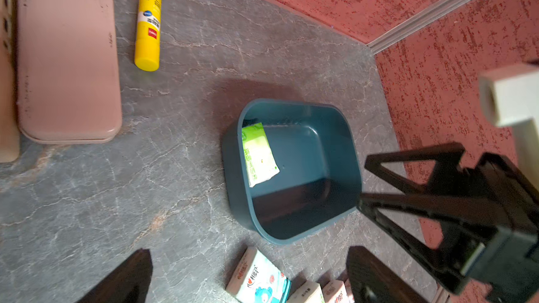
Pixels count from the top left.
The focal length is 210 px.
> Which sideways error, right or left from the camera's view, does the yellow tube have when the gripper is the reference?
left
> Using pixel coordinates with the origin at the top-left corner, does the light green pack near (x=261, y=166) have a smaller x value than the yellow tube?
no
